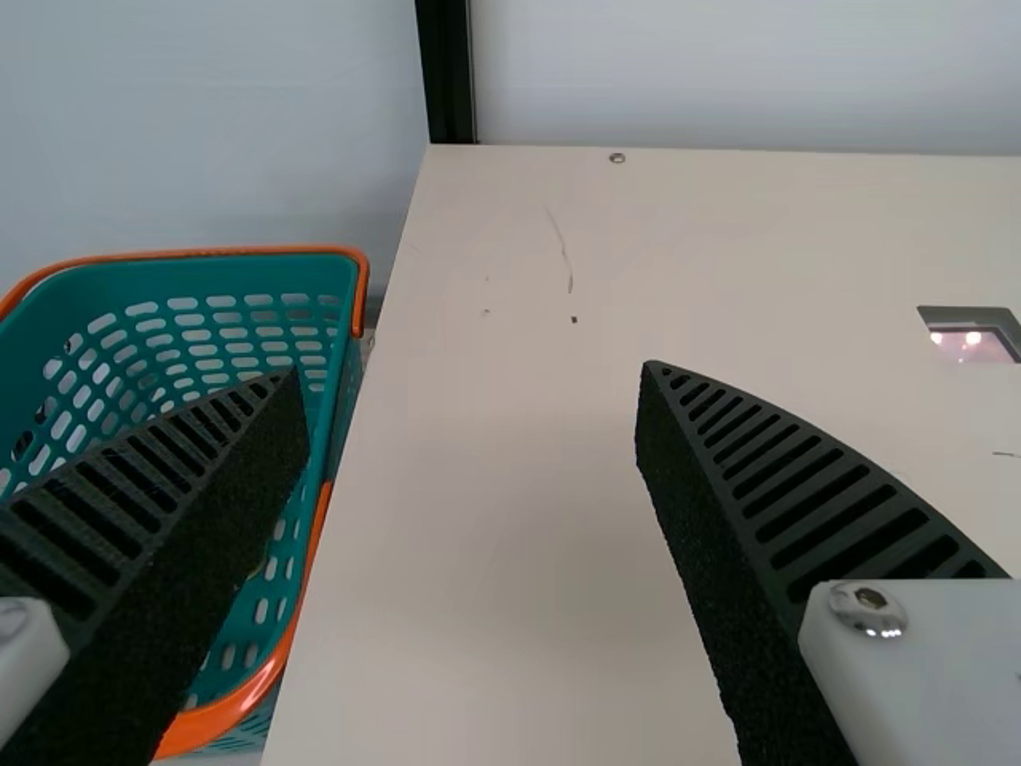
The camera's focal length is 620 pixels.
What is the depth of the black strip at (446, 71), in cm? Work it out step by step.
Physical span ≈ 4.0 cm
Opposite edges: (423, 73), (471, 69)
Apparent span = √((471 − 423)² + (73 − 69)²) = 48 px
Distance = focal length × physical span ÷ apparent span = 620 × 4.0 ÷ 48 = 51.7 cm
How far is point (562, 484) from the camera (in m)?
0.329
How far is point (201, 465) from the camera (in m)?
0.097
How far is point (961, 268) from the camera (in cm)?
44.3
